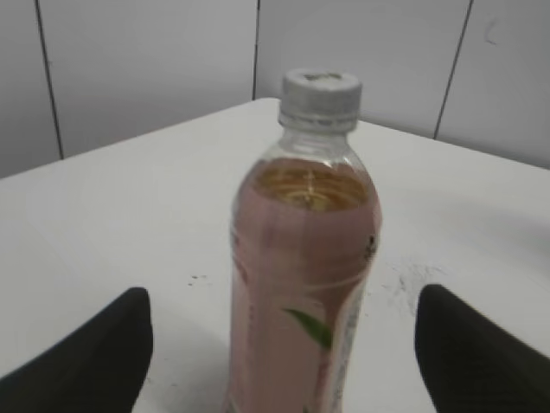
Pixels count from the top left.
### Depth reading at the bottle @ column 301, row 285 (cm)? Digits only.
16

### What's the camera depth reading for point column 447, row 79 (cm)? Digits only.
67

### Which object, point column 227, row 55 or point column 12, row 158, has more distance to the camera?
point column 227, row 55

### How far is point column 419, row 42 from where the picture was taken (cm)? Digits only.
67

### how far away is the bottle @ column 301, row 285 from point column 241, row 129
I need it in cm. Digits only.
56

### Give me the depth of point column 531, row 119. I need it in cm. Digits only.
63

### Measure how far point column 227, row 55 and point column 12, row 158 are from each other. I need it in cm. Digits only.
42

